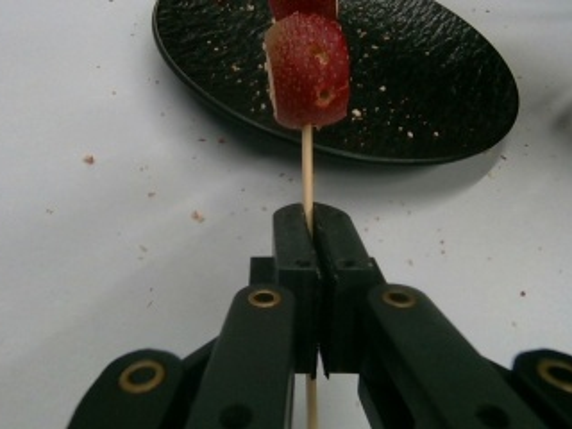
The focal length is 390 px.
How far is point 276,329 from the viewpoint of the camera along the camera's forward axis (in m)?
0.063

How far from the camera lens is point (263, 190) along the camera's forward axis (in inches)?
6.71

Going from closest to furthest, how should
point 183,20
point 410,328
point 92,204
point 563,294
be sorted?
1. point 410,328
2. point 92,204
3. point 563,294
4. point 183,20

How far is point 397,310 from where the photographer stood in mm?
68

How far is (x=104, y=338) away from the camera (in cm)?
11.9

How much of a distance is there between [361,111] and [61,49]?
16.5 cm

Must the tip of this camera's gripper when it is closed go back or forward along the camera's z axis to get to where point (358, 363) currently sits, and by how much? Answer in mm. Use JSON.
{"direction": "back", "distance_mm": 35}

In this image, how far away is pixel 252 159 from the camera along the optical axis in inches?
7.10

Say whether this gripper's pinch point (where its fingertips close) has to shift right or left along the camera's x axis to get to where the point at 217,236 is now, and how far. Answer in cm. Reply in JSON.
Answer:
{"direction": "left", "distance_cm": 3.1}

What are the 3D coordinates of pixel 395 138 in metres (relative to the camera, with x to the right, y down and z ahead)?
(0.052, -0.036, 0.186)

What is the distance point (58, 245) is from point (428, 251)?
0.146 m

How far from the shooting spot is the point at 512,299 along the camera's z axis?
0.529ft

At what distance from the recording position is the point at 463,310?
153 mm

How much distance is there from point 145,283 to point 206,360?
0.246 feet

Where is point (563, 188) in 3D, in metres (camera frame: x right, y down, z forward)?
(0.149, -0.014, 0.214)

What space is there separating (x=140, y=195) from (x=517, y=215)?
0.176m

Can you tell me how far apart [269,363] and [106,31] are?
23.4cm

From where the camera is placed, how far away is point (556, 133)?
0.248 meters

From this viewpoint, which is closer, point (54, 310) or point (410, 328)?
point (410, 328)

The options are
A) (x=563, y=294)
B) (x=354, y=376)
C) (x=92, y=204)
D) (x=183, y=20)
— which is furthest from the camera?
(x=183, y=20)

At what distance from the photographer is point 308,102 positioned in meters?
0.096

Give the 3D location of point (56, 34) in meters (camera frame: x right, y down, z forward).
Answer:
(-0.129, -0.101, 0.210)

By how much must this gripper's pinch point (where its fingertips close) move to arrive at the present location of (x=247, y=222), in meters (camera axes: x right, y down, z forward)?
(-0.020, -0.004, 0.044)

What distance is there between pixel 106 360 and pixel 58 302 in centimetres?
2.6

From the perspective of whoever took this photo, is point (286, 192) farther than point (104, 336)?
Yes

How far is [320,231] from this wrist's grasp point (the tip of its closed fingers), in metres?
0.022

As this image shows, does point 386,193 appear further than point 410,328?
Yes
